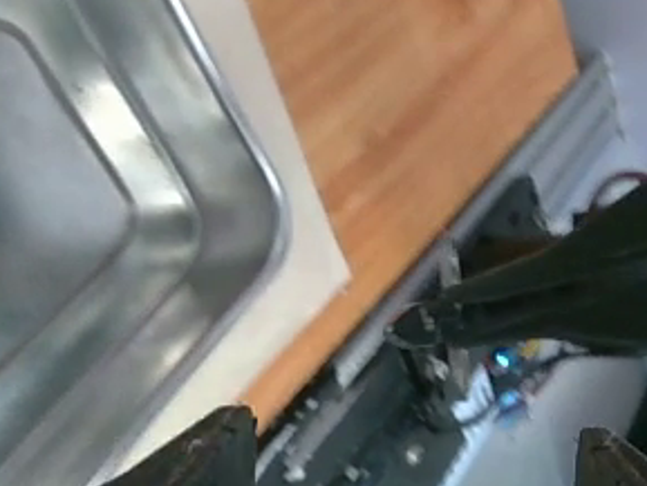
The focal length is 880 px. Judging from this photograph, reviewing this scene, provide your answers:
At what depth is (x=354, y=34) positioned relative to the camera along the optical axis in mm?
481

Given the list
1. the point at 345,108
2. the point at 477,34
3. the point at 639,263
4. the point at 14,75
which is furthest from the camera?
the point at 477,34

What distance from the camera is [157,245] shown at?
1.190ft

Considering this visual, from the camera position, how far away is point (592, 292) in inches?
8.25

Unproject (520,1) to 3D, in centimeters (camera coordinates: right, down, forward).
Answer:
(14.5, -17.6, 64.4)

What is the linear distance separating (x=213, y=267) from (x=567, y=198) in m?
0.40

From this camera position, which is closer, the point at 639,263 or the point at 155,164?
the point at 639,263

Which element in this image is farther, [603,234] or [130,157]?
[130,157]

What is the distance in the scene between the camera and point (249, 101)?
1.340 ft

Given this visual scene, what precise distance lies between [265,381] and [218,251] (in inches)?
2.84

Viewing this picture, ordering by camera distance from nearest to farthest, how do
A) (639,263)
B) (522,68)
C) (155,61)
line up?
(639,263), (155,61), (522,68)

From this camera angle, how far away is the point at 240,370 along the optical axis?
1.291ft

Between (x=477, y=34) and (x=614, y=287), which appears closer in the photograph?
(x=614, y=287)

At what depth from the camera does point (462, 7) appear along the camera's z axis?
57.6 cm

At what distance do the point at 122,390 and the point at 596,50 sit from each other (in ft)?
1.98

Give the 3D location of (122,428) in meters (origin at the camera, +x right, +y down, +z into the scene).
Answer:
(-0.067, 0.062, 0.296)

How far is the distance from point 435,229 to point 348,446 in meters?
0.15

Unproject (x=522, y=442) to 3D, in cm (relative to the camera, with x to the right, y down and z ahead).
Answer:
(14.2, 14.2, 60.4)

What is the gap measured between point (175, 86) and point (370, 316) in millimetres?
185

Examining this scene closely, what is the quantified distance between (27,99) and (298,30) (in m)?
0.16

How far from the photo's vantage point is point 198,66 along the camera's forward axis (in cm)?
33.3

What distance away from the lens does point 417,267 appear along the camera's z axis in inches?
20.42

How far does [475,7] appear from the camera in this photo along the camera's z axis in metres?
0.59
